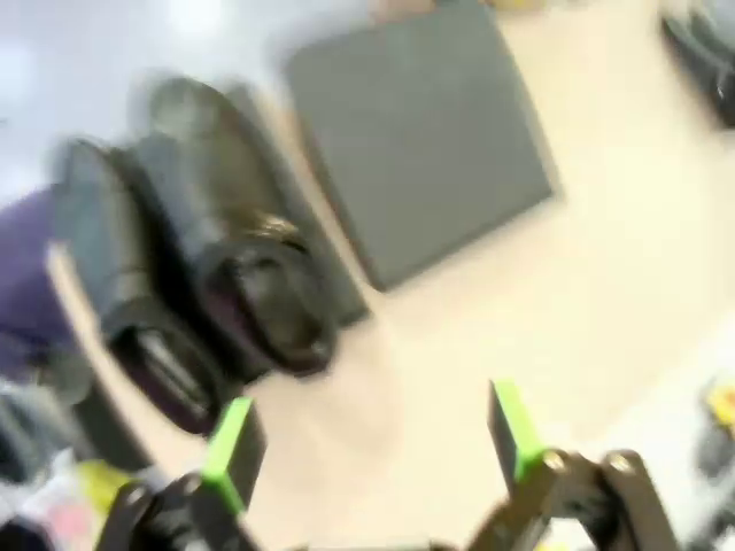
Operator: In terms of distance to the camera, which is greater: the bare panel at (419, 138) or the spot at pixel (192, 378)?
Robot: bare panel at (419, 138)
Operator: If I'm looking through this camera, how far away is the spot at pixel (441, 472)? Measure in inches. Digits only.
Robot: 17.9
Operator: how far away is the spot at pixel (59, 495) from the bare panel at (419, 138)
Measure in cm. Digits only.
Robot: 166.6
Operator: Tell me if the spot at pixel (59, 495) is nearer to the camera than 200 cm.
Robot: Yes.
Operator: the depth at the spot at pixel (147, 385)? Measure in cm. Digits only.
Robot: 26.8
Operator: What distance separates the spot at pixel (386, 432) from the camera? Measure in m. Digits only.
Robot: 0.448
